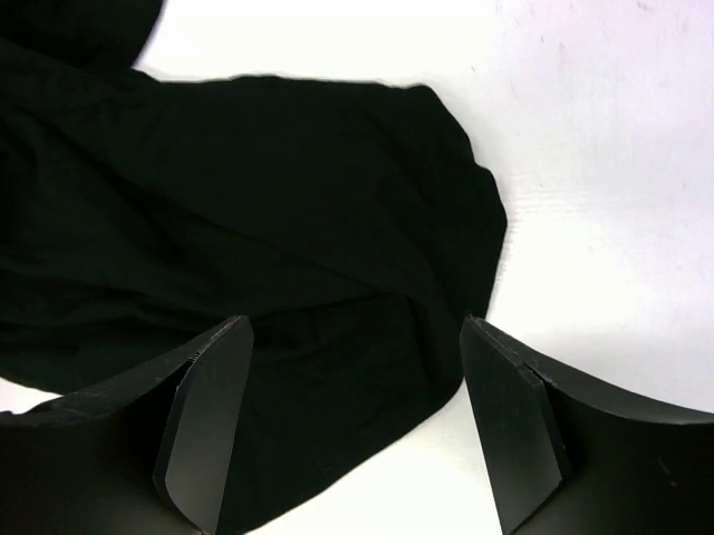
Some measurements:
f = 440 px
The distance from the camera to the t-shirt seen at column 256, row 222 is 294 mm.
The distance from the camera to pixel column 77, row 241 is 304 mm.
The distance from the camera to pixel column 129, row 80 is 299 mm.
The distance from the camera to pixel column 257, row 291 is 291 mm.
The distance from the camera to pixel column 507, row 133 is 279 mm.
